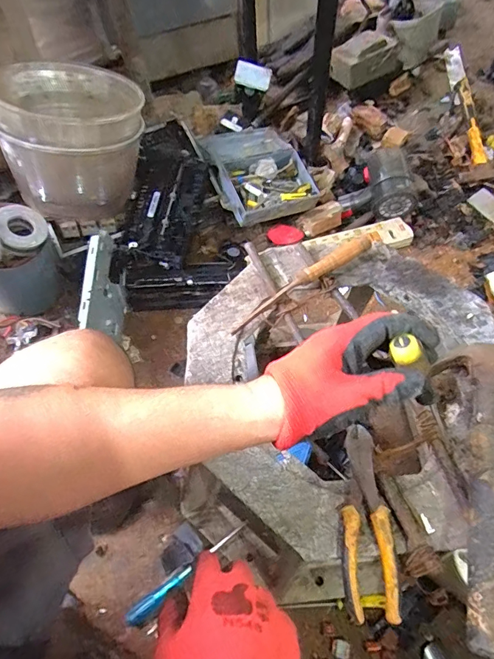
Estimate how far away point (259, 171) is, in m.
1.019
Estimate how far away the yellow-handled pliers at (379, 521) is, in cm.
41.3
